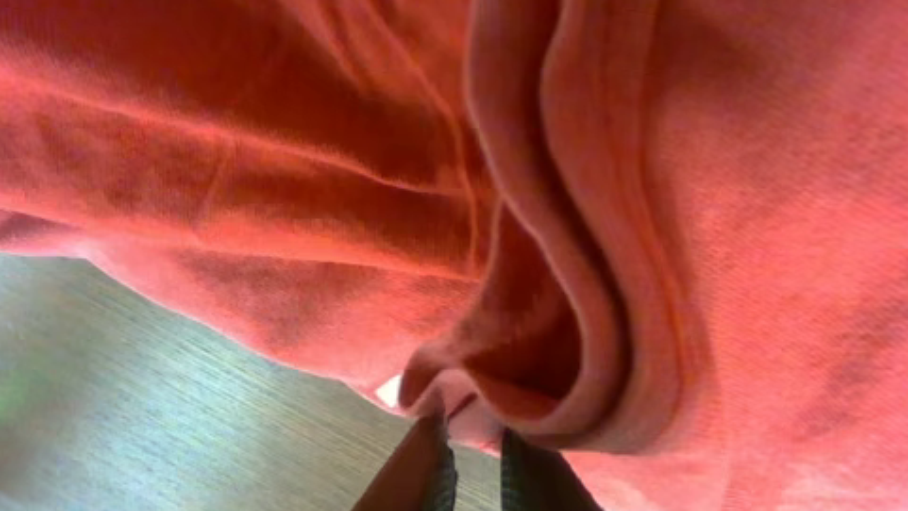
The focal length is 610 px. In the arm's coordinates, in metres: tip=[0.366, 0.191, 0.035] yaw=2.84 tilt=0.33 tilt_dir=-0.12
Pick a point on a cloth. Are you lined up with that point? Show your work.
Cloth: pixel (606, 153)
Where the gripper would land: (509, 367)
Gap right in the picture ≈ 0.013 m
Gap up in the picture ≈ 0.043 m
Picture right, in the arm's axes = (cos(yaw), sin(yaw)) = (cos(2.84), sin(2.84)) = (-0.955, 0.297)
Picture up, in the arm's axes = (-sin(yaw), cos(yaw)) = (-0.297, -0.955)
Move = gap right × picture right + gap up × picture up = 0.013 × (-0.955, 0.297) + 0.043 × (-0.297, -0.955) = (-0.025, -0.037) m
New position = tip + move = (0.366, 0.191) + (-0.025, -0.037) = (0.341, 0.154) m
Distance to move = √((-0.025)² + (-0.037)²) = 0.045 m
Lined up (within 0.02 m)? 0.045 ≥ 0.02, so no
